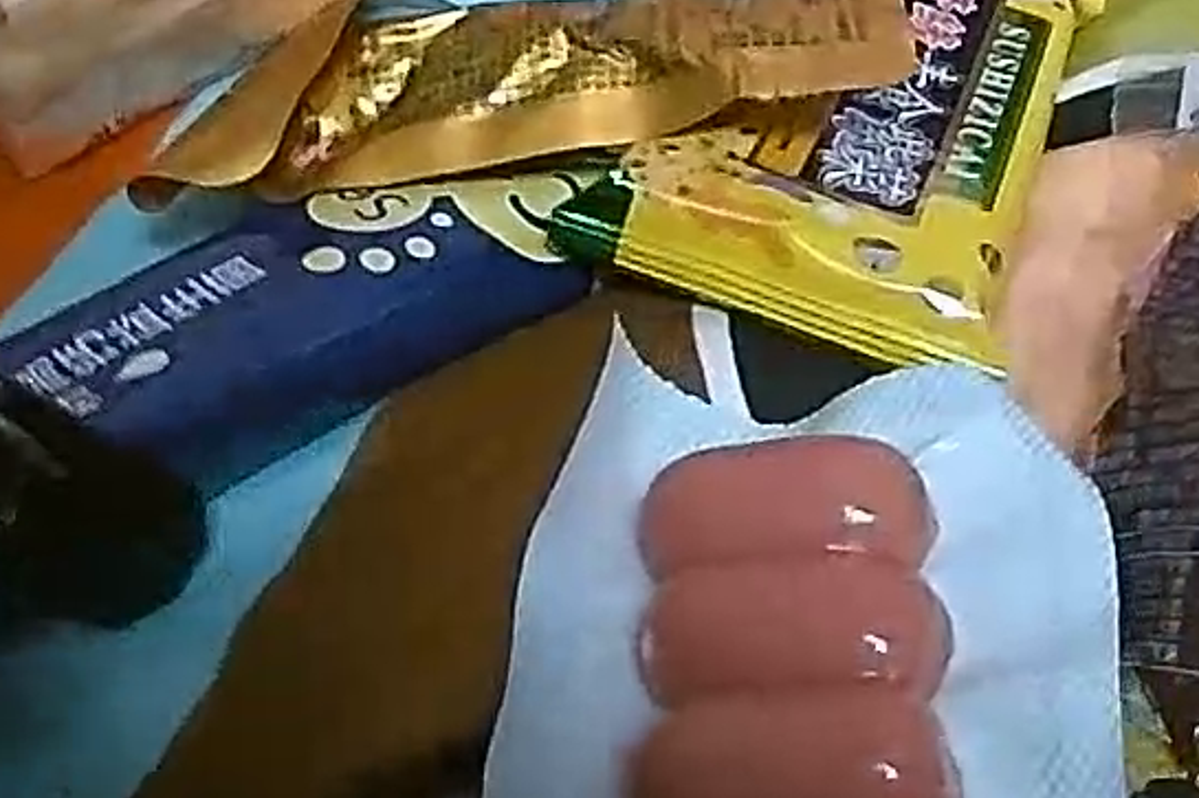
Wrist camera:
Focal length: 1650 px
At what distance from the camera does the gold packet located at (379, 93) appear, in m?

0.21

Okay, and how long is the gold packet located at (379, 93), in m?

0.10

